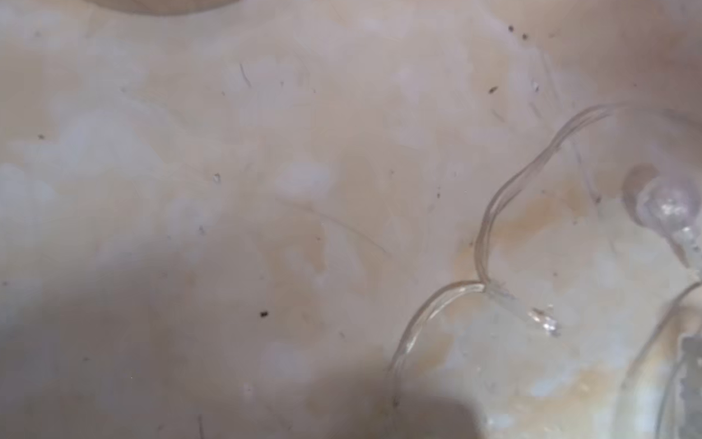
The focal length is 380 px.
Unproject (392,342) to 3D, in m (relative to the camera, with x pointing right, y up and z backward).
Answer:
(0.012, -0.033, -0.105)

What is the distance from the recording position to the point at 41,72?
0.428 ft

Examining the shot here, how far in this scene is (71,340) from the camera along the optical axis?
111 mm

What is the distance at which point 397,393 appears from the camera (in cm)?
10.2

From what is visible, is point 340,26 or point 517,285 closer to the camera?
point 517,285

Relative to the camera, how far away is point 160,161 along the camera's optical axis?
0.12 meters

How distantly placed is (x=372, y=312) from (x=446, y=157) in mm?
51

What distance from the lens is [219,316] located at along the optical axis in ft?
0.36

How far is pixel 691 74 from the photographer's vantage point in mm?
122

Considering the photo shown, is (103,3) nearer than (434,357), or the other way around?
(434,357)

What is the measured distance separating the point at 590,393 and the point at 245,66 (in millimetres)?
140

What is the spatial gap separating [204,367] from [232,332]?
0.01 metres

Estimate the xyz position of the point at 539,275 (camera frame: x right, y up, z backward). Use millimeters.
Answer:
(58, -16, -108)

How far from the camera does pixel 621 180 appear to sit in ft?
0.37

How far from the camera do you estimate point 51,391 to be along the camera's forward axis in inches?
4.23

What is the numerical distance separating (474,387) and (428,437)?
1.8 cm

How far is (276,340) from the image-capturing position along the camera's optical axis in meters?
0.11

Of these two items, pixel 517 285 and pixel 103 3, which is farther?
pixel 103 3

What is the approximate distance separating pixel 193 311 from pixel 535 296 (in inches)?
3.90

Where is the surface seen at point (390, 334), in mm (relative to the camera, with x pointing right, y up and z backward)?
(12, -31, -106)

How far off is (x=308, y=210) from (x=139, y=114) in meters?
0.06
